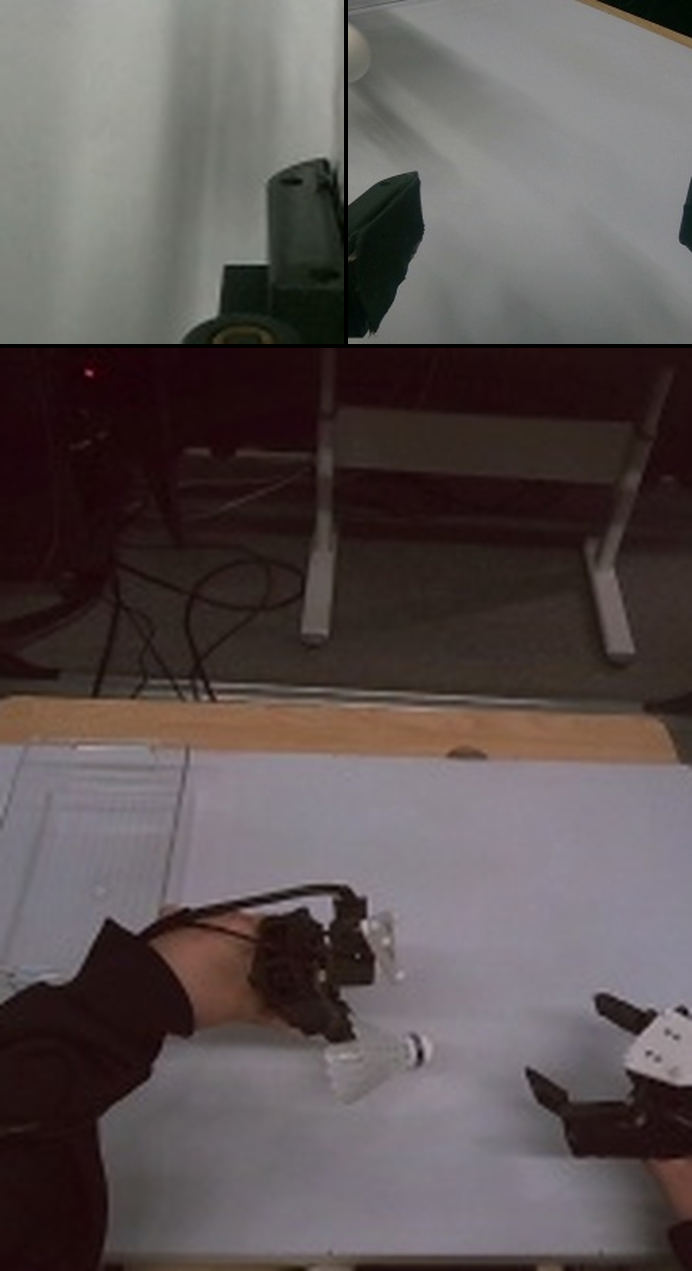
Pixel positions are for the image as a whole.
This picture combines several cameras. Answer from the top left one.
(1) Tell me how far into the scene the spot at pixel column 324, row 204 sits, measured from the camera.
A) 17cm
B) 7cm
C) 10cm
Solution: C) 10cm
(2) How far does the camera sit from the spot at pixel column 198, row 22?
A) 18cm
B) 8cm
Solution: A) 18cm
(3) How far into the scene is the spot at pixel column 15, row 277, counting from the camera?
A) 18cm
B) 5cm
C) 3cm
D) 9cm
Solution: A) 18cm
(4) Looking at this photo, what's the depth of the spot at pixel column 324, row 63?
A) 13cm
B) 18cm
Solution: B) 18cm
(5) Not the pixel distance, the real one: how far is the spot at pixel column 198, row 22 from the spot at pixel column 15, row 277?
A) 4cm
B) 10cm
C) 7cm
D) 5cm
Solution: C) 7cm
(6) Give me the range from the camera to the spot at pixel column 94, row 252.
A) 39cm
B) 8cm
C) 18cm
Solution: C) 18cm
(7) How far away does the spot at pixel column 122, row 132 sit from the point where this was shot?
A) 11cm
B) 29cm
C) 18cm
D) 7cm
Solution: C) 18cm
